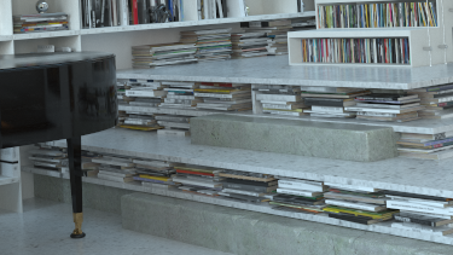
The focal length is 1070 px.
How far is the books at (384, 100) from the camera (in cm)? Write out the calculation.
Edge pixels: (357, 101), (419, 99)
Real span ≈ 26.7 cm
Span in pixels = √((419 - 357)² + (101 - 99)²) = 62 px
Depth = focal length × real span / span in pixels = 1070 × 26.7 / 62 = 460.8 cm
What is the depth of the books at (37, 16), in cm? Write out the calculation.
Edge pixels: (13, 18), (68, 15)
Real span ≈ 29.6 cm
Span in pixels = √((68 - 13)² + (18 - 15)²) = 55 px
Depth = focal length × real span / span in pixels = 1070 × 29.6 / 55 = 575.9 cm
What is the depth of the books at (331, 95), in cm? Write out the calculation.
Edge pixels: (301, 93), (365, 93)
Real span ≈ 29.0 cm
Span in pixels = 365 - 301 = 64 px
Depth = focal length × real span / span in pixels = 1070 × 29.0 / 64 = 484.8 cm
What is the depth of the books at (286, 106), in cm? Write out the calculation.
Edge pixels: (261, 107), (305, 107)
Real span ≈ 21.1 cm
Span in pixels = 305 - 261 = 44 px
Depth = focal length × real span / span in pixels = 1070 × 21.1 / 44 = 513.1 cm
